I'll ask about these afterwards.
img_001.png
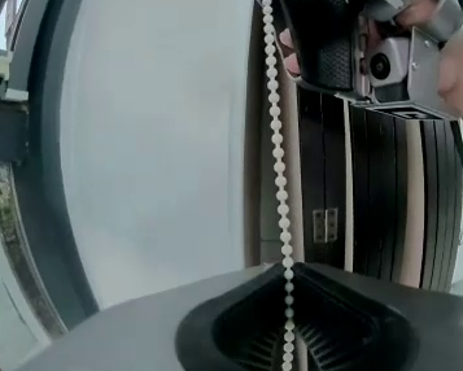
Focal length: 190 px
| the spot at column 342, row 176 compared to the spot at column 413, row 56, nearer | the spot at column 413, row 56 |
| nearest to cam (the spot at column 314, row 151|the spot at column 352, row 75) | the spot at column 352, row 75 |
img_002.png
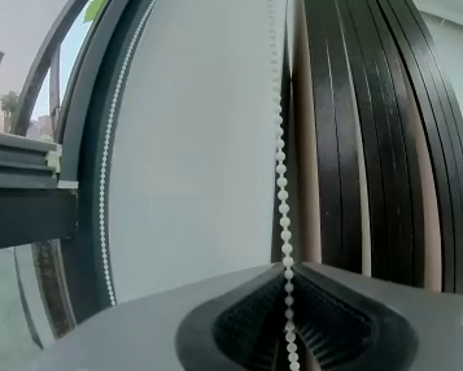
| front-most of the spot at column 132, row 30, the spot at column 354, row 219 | the spot at column 354, row 219 |
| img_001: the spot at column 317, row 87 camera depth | 126mm |
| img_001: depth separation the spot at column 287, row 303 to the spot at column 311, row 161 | 130mm |
